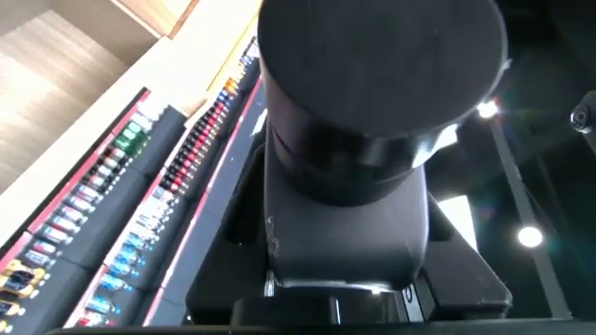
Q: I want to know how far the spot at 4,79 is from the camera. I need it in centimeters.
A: approx. 60.6cm
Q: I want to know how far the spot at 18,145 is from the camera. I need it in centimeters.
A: approx. 59.2cm
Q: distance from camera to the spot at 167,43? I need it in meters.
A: approx. 0.777m
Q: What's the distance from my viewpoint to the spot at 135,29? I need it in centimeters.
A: approx. 76.4cm
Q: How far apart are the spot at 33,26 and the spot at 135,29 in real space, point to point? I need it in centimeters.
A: approx. 20.8cm
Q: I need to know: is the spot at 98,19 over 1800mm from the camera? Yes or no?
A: no
